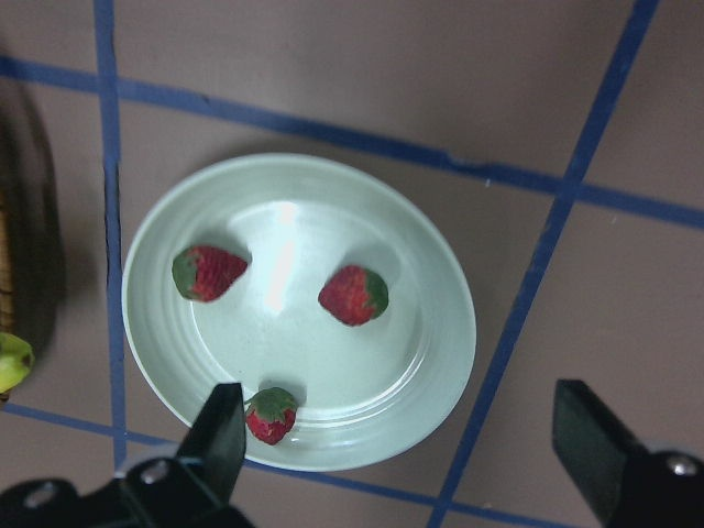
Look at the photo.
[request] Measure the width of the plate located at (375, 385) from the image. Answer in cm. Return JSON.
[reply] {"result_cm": 19.4}
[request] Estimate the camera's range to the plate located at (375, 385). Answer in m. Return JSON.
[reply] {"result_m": 0.317}
